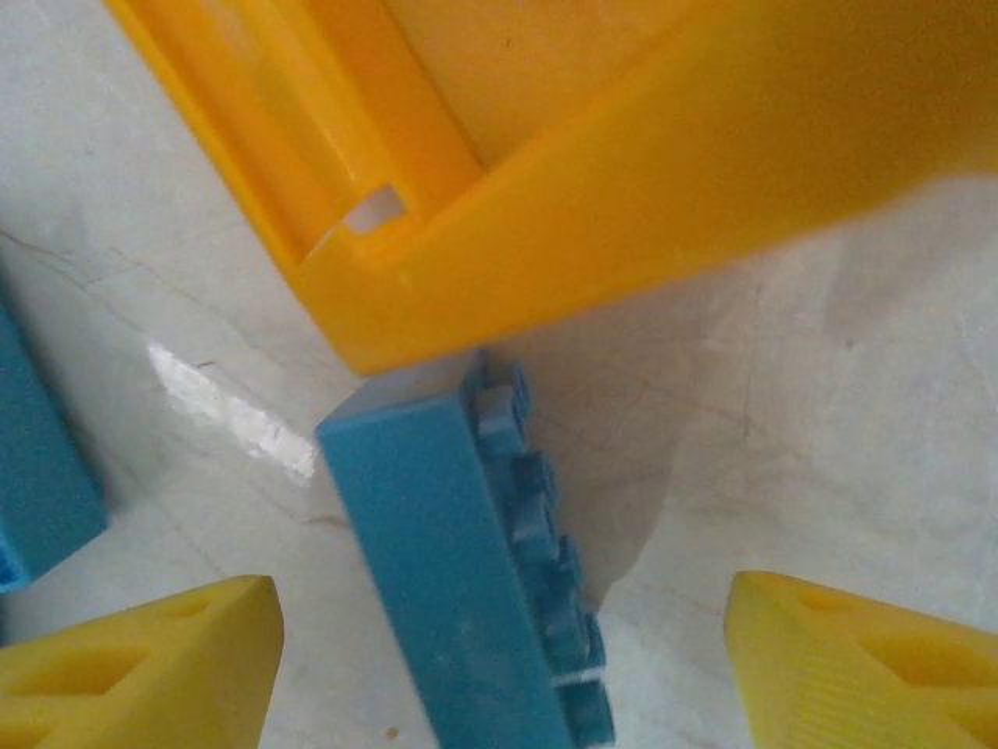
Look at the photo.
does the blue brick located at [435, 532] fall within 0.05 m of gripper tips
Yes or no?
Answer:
Yes
